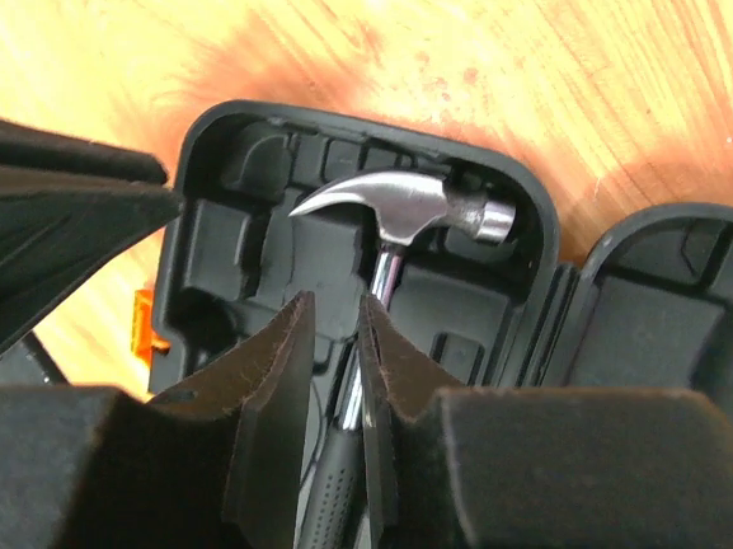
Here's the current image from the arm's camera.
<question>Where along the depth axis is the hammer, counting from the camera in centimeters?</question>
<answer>About 16.6 centimeters.</answer>
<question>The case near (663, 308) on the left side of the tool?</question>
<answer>No.</answer>
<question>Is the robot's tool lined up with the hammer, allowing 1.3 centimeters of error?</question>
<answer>No.</answer>
